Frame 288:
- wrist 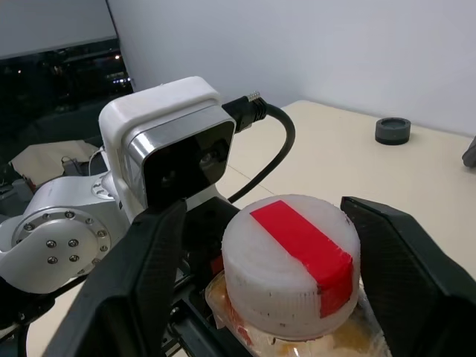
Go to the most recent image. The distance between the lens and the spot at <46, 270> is 0.194m.
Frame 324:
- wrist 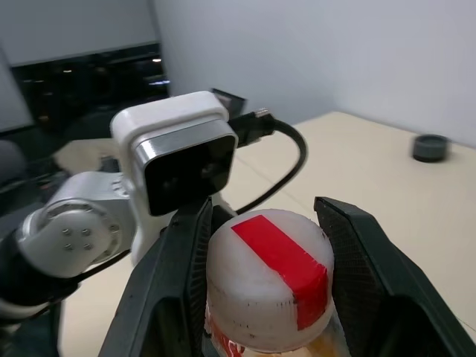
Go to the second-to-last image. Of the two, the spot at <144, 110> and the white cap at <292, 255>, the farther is the spot at <144, 110>.
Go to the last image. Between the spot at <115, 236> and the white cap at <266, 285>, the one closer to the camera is the white cap at <266, 285>.
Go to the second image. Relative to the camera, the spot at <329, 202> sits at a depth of 0.091m.
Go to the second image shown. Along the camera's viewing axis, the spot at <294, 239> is 0.086m out.
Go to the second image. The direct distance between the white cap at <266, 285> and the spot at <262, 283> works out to 0.001m.
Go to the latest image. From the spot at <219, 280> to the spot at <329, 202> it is 0.041m.
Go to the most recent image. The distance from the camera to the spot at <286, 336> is 0.078m.
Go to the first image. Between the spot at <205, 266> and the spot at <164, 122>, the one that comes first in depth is the spot at <164, 122>.
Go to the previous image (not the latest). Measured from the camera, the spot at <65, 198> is 0.194m away.
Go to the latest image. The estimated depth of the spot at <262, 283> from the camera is 0.076m.
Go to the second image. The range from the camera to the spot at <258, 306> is 0.075m.
